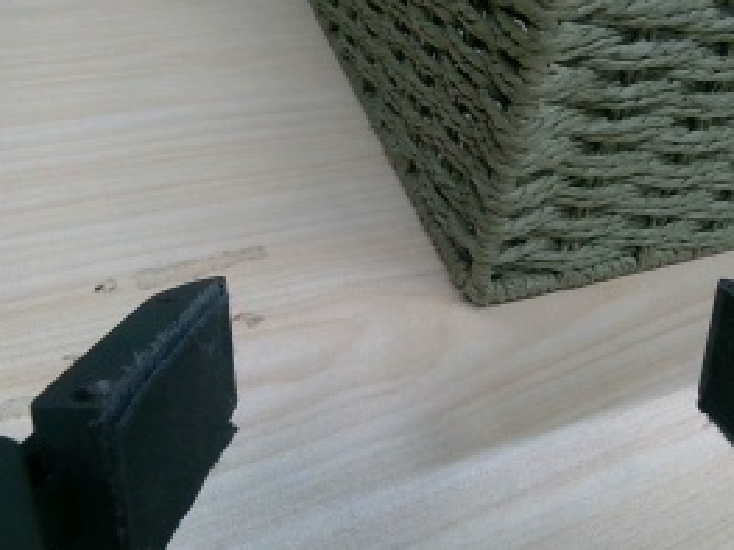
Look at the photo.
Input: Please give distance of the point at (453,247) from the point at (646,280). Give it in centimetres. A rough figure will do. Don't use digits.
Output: Seven centimetres.
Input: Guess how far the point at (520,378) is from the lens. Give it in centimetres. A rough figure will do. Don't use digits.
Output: Eighteen centimetres.
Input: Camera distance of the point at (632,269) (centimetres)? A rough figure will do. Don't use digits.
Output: Twenty centimetres.
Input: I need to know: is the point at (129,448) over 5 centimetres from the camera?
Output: Yep.
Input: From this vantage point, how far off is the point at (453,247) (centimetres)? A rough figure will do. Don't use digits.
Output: Twenty centimetres.
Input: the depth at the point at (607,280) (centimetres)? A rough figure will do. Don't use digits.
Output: Twenty centimetres.
